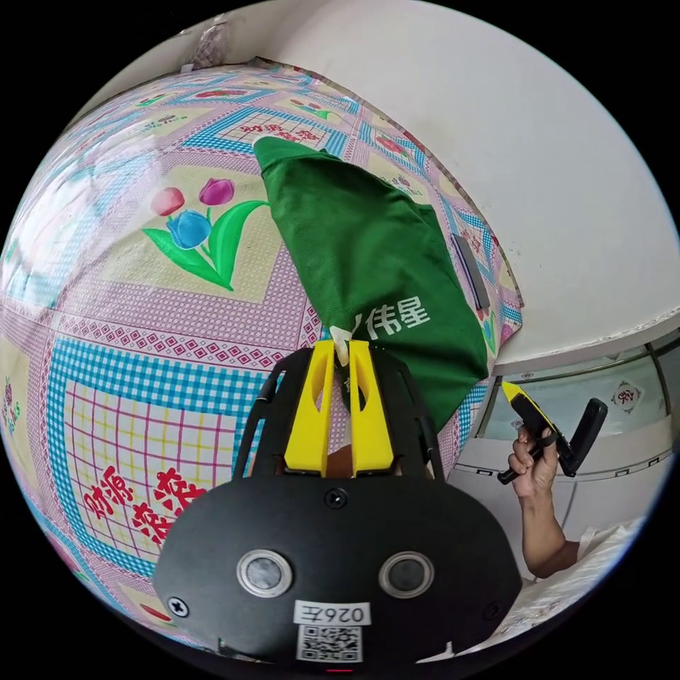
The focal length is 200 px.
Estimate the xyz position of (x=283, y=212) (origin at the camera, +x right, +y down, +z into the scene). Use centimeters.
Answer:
(-7.2, -16.0, 20.3)

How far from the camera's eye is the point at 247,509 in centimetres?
4.1

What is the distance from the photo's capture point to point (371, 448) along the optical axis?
0.067 meters

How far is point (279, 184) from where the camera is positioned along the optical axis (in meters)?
0.199

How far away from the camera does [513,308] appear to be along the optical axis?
0.614m

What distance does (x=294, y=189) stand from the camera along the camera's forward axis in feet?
0.684

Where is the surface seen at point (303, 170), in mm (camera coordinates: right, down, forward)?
(-55, -243, 211)

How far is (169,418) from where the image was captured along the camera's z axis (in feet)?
0.413

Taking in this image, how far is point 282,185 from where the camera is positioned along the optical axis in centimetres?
20.1

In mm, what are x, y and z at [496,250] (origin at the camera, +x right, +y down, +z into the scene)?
(575, -355, 565)

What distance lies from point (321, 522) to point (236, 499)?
26mm

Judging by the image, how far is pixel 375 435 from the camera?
7.1 centimetres

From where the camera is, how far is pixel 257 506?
42mm

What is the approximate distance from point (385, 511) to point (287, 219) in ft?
0.873
